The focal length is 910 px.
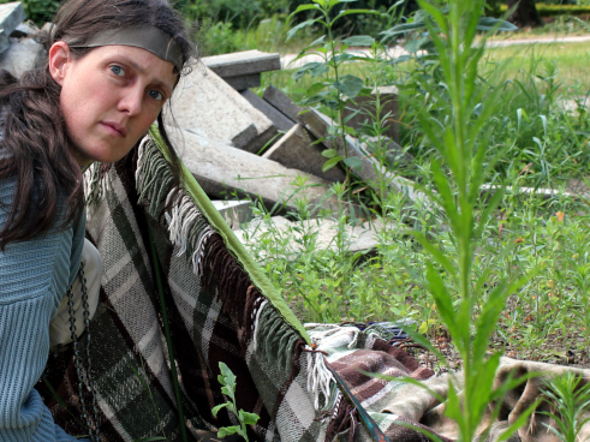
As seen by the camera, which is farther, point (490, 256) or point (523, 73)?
point (523, 73)

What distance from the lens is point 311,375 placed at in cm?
229

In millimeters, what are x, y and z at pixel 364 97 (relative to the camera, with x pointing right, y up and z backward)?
(434, 778, -5879)

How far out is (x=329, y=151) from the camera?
4549 millimetres

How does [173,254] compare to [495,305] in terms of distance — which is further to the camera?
[173,254]

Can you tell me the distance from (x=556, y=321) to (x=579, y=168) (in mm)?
2005

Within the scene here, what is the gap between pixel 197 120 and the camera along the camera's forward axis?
19.0 ft

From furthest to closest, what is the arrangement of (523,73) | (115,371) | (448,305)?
(523,73), (115,371), (448,305)

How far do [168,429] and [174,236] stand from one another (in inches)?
24.3

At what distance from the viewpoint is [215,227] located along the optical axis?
8.04 feet

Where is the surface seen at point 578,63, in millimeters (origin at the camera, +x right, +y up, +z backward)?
(3249, 1816, -10971)

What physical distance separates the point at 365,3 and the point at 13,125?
16.7 meters

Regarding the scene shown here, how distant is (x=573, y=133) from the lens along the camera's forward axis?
529cm

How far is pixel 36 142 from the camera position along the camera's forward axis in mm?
2044

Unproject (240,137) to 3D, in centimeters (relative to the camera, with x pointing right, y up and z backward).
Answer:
(-34, 52, -574)

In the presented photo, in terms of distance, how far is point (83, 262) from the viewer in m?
2.53

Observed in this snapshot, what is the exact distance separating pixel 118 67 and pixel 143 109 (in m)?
0.12

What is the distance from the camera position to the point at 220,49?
37.9ft

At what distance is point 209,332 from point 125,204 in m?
0.46

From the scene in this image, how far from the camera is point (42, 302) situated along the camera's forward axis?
2.03 metres

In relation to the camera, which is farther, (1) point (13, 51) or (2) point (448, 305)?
(1) point (13, 51)

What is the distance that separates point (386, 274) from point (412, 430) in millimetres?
1286

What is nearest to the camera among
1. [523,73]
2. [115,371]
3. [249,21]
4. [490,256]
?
[115,371]
